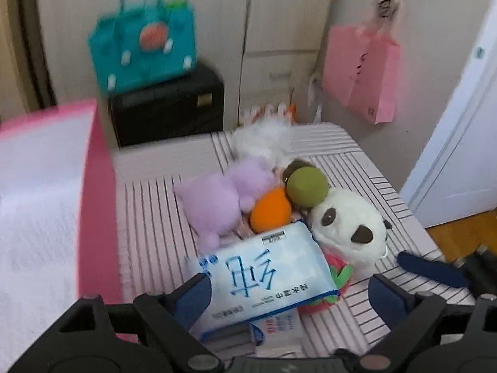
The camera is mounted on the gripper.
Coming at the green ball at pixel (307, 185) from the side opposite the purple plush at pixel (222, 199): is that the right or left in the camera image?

Right.

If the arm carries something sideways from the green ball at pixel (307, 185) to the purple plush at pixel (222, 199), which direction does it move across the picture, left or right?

Left.

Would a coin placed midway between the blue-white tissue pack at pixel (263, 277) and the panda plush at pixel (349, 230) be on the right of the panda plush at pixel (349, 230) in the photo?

No.

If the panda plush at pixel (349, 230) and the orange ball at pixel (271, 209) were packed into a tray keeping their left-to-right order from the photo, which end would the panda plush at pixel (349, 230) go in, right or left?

Right.

